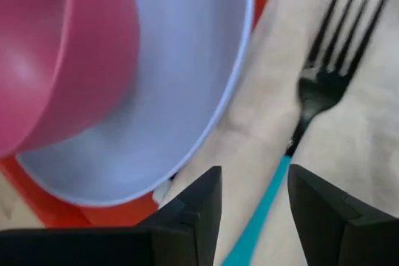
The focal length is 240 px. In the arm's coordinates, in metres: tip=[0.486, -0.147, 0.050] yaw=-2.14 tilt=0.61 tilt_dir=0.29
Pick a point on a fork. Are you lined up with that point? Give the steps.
Fork: at (326, 66)
Spot straight below the gripper: (274, 168)
Error right in the image ≈ 0.029 m
Error up in the image ≈ 0.055 m
Image right, in the arm's axes = (cos(yaw), sin(yaw)) = (cos(-2.14), sin(-2.14)) = (-0.539, -0.842)
Image up, in the arm's axes = (-sin(yaw), cos(yaw)) = (0.842, -0.539)
Move = error right · image right + error up · image up = 0.029 · (-0.539, -0.842) + 0.055 · (0.842, -0.539) = (0.031, -0.054) m
Target = tip + move = (0.486, -0.147) + (0.031, -0.054) = (0.517, -0.201) m
Length of the move = √(0.031² + (-0.054)²) = 0.062 m
Lined up (within 0.02 m)? 0.062 ≥ 0.02, so no
